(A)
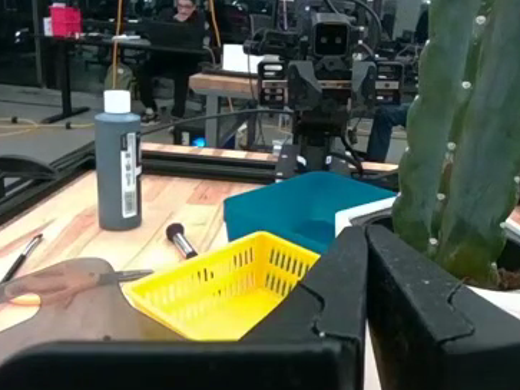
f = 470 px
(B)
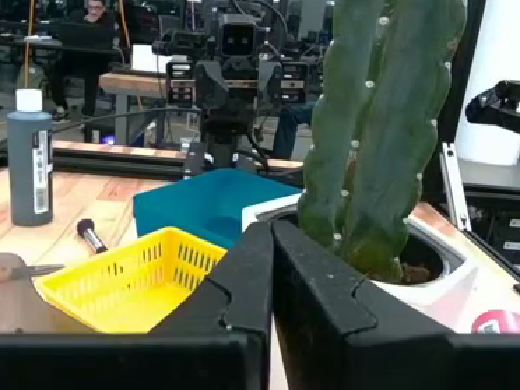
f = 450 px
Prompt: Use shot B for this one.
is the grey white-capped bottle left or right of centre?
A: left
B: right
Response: A: left

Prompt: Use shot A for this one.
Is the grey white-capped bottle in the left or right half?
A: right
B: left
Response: B: left

